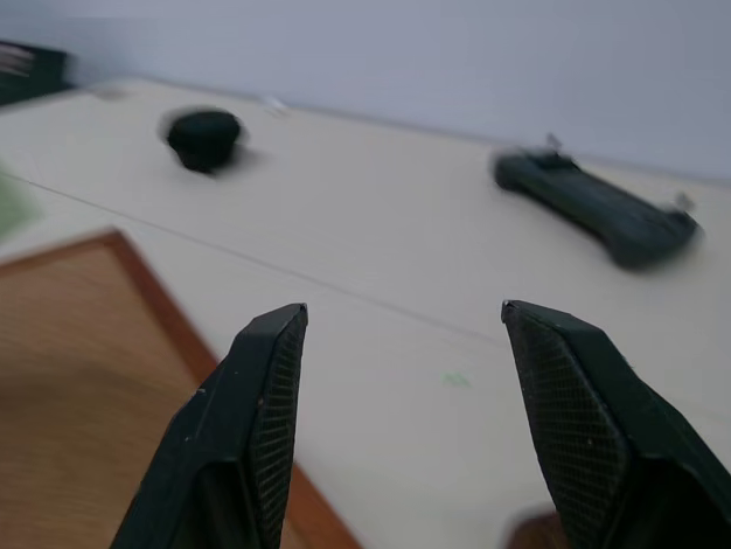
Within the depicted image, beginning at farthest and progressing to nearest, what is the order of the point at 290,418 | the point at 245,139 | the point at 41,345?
the point at 245,139, the point at 41,345, the point at 290,418

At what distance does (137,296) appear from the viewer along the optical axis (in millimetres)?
319

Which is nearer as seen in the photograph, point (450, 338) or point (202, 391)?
point (202, 391)

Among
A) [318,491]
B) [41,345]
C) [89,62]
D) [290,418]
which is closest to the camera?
[290,418]

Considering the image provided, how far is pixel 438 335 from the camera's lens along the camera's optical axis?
30.8 centimetres

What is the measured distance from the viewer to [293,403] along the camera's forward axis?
0.273ft

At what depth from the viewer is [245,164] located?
20.69 inches

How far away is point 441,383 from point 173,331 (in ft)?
0.56

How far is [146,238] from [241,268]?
9.9cm

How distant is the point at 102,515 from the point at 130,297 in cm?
15.8

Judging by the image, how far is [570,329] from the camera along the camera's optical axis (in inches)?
3.06

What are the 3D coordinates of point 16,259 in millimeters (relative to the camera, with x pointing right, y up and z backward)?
(-269, 11, -349)

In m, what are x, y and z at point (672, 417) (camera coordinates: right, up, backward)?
(0.042, -0.019, -0.062)

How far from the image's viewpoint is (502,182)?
1.590 feet

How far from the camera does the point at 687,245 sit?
37.5cm

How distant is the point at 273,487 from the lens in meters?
0.07

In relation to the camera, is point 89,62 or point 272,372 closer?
point 272,372

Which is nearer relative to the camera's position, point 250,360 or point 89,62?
point 250,360

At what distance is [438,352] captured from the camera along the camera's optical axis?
29.4 cm

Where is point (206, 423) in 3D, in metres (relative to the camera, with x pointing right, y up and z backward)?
(-0.022, -0.020, -0.062)

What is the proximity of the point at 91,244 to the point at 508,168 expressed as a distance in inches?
15.49

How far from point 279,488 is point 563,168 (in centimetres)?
47.7
